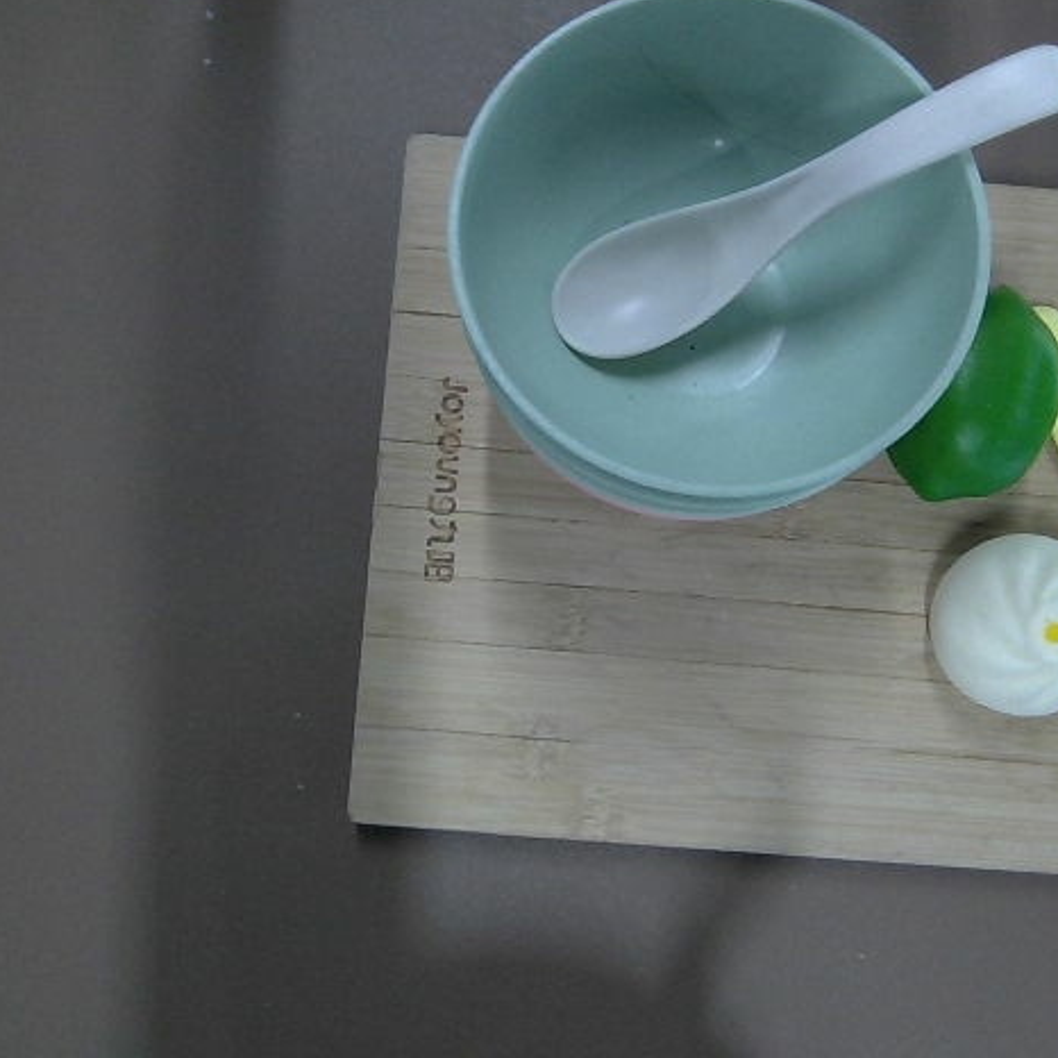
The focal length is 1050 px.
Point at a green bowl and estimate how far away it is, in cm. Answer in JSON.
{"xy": [679, 94], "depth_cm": 29.7}
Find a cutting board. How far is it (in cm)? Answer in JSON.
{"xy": [589, 670], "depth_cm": 36.2}
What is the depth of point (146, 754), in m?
0.373
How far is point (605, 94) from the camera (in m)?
0.288
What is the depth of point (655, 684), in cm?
36.3
